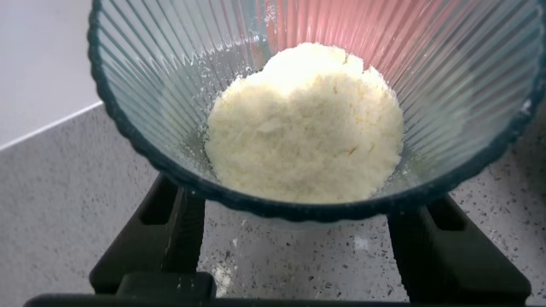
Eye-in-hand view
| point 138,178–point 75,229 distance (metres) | 0.092 |
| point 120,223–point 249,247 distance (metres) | 0.149 |
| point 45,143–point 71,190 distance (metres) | 0.102 |
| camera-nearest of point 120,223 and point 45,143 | point 120,223 |
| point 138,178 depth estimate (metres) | 0.305 |
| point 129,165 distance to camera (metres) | 0.315 |
